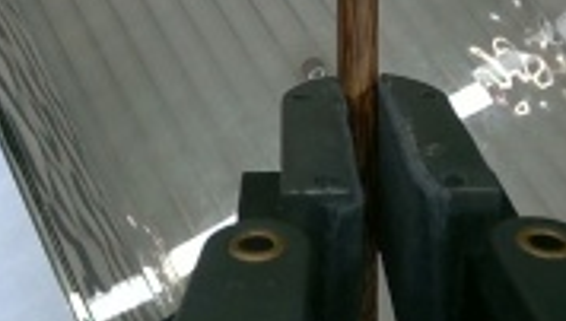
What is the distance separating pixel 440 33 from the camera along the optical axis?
8.63 inches

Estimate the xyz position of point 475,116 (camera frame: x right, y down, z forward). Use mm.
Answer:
(59, -14, 210)

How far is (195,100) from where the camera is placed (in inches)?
8.56

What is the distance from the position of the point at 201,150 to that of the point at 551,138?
10.6 centimetres

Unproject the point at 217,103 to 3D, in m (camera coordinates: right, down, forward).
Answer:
(-0.020, -0.018, 0.217)

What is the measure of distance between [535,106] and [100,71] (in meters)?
0.138

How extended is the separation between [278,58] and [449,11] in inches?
2.30

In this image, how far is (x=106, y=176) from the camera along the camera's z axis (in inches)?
8.34

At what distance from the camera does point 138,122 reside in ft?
0.711

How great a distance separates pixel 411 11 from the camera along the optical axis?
22.2cm

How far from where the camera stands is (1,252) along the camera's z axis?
210mm

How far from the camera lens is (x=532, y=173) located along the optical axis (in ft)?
0.671

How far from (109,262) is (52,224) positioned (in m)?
0.067

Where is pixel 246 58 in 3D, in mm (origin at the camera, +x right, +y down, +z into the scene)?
(-12, -33, 220)

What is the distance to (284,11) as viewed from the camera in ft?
0.737

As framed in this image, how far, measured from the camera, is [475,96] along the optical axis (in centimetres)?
21.2
